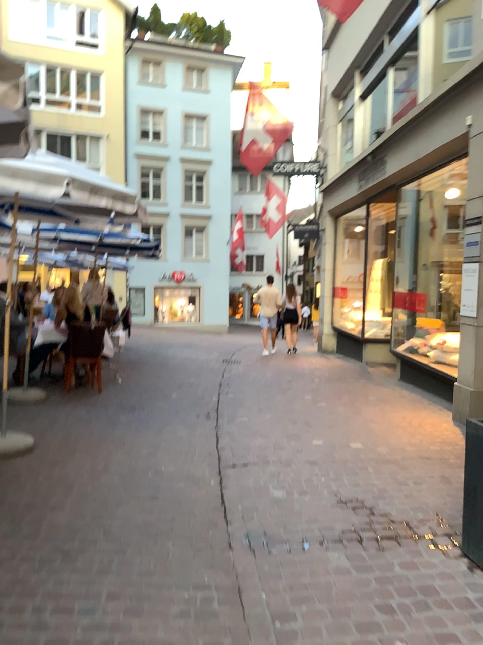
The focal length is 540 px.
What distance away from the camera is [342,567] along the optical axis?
266 centimetres

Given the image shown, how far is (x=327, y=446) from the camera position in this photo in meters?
4.61

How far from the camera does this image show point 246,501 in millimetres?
3467

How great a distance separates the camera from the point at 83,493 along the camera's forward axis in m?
3.45

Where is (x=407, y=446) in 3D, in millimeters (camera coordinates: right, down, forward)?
(1418, 1107, 4566)

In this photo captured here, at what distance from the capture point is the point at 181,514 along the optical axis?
3.25 m

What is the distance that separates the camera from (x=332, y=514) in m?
3.27

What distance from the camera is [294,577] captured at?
2.57 meters

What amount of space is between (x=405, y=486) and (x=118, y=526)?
1928 mm

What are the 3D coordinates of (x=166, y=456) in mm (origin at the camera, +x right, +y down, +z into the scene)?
(-597, 1126, 4312)

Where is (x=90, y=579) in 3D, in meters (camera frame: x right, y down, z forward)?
(-0.69, 1.21, 2.47)

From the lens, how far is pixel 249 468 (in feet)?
13.4

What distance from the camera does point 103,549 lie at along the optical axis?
276cm

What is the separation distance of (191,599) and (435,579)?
1156 millimetres
